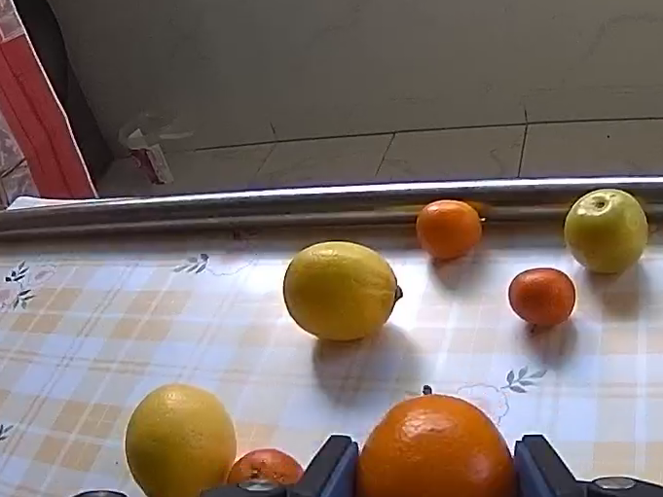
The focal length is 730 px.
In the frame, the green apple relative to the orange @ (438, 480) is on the right.
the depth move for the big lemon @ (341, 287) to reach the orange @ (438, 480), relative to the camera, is closer
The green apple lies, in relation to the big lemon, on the right side of it in the image.
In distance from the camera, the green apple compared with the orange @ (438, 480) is farther.
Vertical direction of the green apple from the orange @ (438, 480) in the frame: up
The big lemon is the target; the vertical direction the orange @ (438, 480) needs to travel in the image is up.
